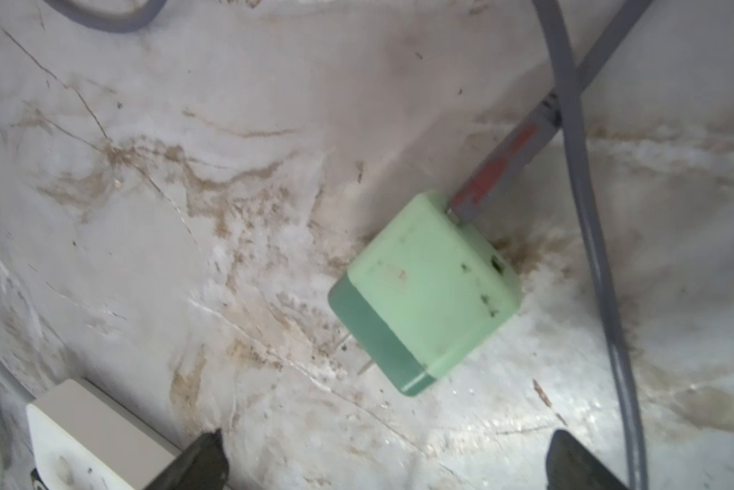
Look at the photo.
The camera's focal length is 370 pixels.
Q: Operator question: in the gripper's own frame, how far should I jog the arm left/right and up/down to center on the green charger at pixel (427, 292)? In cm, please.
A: The sideways and vertical offset from the gripper's axis to the green charger at pixel (427, 292) is 1.1 cm to the right and 3.0 cm up.
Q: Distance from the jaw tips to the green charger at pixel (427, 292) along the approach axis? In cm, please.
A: The along-axis distance from the fingertips to the green charger at pixel (427, 292) works out to 2.2 cm.
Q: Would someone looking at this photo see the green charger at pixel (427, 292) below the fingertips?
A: No.
